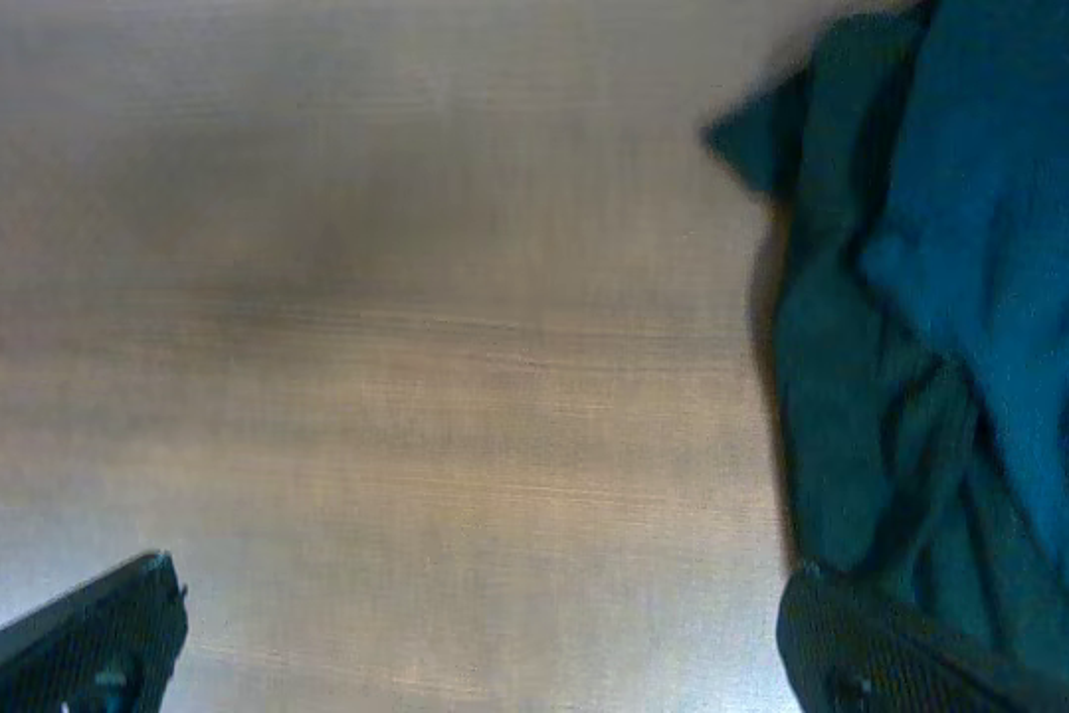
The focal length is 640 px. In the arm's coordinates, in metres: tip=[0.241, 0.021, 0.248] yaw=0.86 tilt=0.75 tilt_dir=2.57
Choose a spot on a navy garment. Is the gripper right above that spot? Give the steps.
Navy garment: at (990, 260)
Spot straight below the gripper: (544, 569)
Gap right in the image ≈ 0.220 m
Gap up in the image ≈ 0.143 m
Image right, in the arm's axes = (cos(yaw), sin(yaw)) = (cos(0.86), sin(0.86)) = (0.652, 0.758)
Image up, in the arm's axes = (-sin(yaw), cos(yaw)) = (-0.758, 0.652)
Move = gap right × image right + gap up × image up = 0.220 × (0.652, 0.758) + 0.143 × (-0.758, 0.652) = (0.035, 0.260) m
Goal = tip + move = (0.241, 0.021) + (0.035, 0.260) = (0.276, 0.281) m
Length of the move = √(0.035² + 0.260²) = 0.262 m
Lined up (within 0.02 m)? 0.262 ≥ 0.02, so no
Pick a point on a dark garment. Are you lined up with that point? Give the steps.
Dark garment: at (903, 508)
Spot straight below the gripper: (544, 569)
Gap right in the image ≈ 0.172 m
Gap up in the image ≈ 0.029 m
Image right, in the arm's axes = (cos(yaw), sin(yaw)) = (cos(0.86), sin(0.86)) = (0.652, 0.758)
Image up, in the arm's axes = (-sin(yaw), cos(yaw)) = (-0.758, 0.652)
Move = gap right × image right + gap up × image up = 0.172 × (0.652, 0.758) + 0.029 × (-0.758, 0.652) = (0.090, 0.149) m
Goal = tip + move = (0.241, 0.021) + (0.090, 0.149) = (0.331, 0.170) m
Length of the move = √(0.090² + 0.149²) = 0.174 m
Lined up (within 0.02 m)? 0.174 ≥ 0.02, so no
